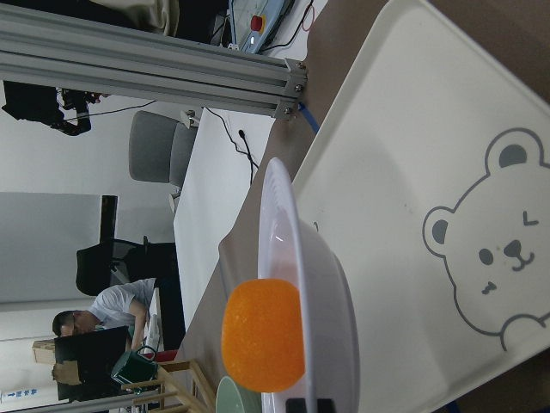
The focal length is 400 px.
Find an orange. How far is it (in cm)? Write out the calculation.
Position in the image: (262, 339)
Endpoints: (257, 280), (265, 391)
Apparent span = √((265 - 257)² + (391 - 280)²) = 111 px
True span ≈ 5.5 cm
Depth = focal length · true span / apparent span = 400 · 5.5 / 111 = 19.8 cm
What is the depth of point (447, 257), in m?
0.277
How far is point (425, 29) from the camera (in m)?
0.300
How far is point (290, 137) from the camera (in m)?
0.498
